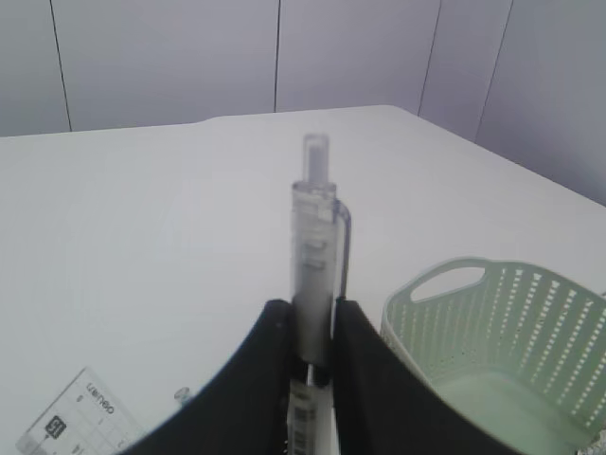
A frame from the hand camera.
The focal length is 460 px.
distance from camera to the ruler @ x=81, y=422? Tell me briefly. Its depth is about 5.7 inches.
distance from camera to the surface at x=204, y=189? Tell me briefly. Its depth is about 23.4 inches.
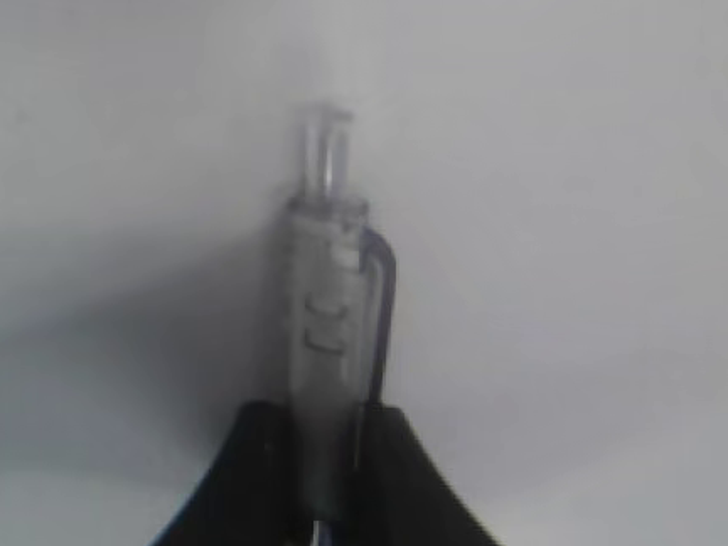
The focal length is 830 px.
distance from camera to the surface at x=105, y=255? Tell me briefly. Its depth is about 4.1 inches.
distance from camera to the surface at x=440, y=189? Tell me briefly. Its depth is about 4.3 inches.
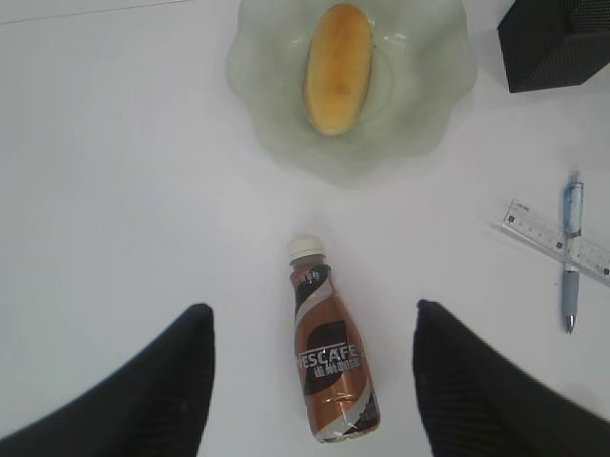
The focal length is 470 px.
distance from camera to the desk @ x=114, y=190? Tell me briefly. Its depth is about 17.9 inches.
distance from camera to the surface at x=134, y=152? Tell me briefly. Its depth is about 18.2 inches.
